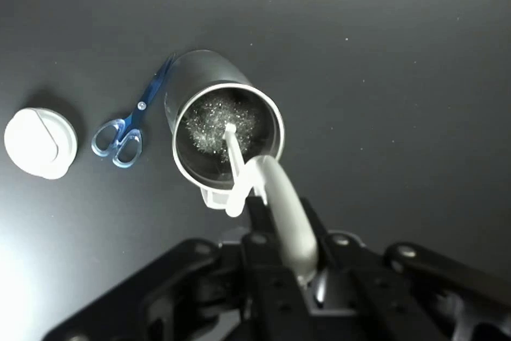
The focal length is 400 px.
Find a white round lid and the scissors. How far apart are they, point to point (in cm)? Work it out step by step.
White round lid: at (39, 132), depth: about 49.2 cm
Scissors: at (126, 125), depth: about 51.1 cm
Gap in the image plane: about 10.4 cm
Depth gap = 51.1 - 49.2 = 1.9 cm
Straight-line distance = sqrt(gap in the image plane^2 + depth gap^2) = sqrt(10.4^2 + 1.9^2) = 10.6 cm
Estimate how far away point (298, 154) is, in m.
0.557
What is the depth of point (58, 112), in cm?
50.1
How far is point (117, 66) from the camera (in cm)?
48.6
